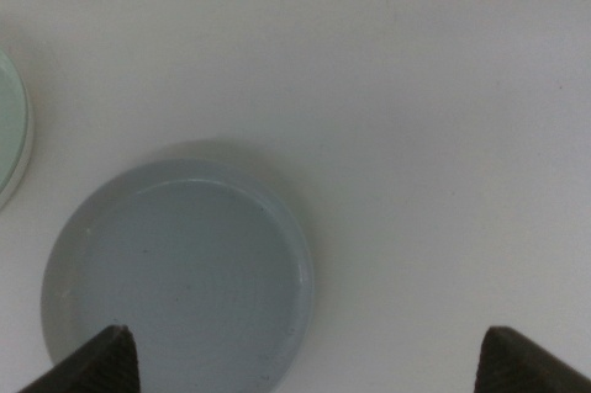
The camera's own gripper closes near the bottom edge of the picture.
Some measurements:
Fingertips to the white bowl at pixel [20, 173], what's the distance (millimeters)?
362

